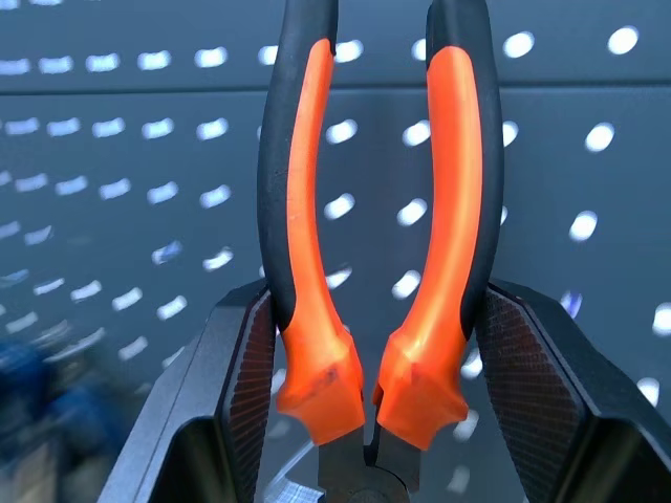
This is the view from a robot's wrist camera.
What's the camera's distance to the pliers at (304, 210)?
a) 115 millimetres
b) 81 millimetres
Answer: b) 81 millimetres
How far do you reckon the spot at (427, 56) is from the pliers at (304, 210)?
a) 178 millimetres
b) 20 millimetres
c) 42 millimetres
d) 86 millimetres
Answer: c) 42 millimetres
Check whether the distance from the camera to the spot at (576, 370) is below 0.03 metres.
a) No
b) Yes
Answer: a) No
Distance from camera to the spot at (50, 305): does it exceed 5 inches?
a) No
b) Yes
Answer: b) Yes
